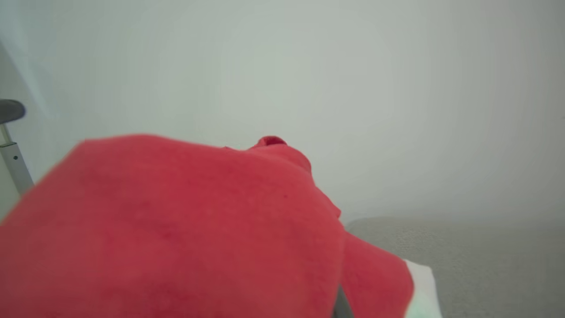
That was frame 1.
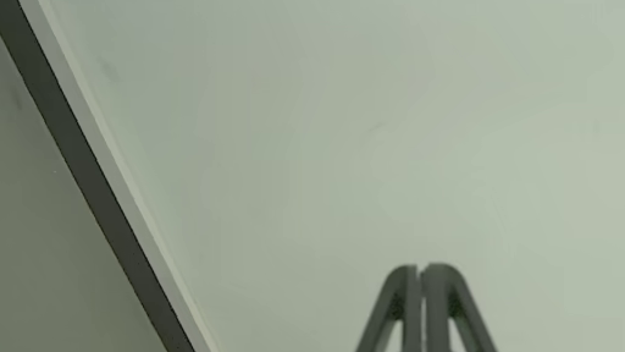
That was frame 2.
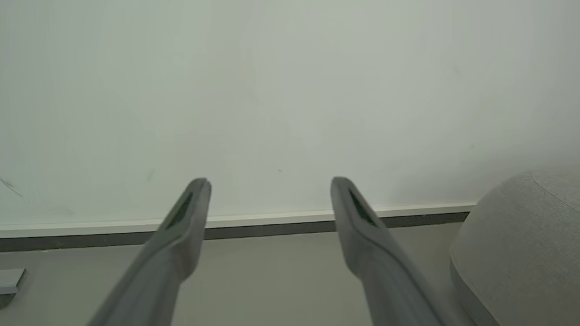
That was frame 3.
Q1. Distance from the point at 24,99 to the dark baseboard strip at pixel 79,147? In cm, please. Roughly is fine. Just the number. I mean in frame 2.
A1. 7

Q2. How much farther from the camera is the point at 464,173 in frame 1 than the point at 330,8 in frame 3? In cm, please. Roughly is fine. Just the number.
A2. 8

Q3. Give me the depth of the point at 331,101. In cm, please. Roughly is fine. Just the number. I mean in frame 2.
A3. 67

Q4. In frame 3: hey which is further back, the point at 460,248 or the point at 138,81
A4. point at 460,248

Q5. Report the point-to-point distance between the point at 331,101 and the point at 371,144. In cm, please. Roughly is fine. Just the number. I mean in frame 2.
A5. 7

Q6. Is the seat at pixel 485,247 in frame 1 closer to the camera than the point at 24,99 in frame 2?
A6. yes

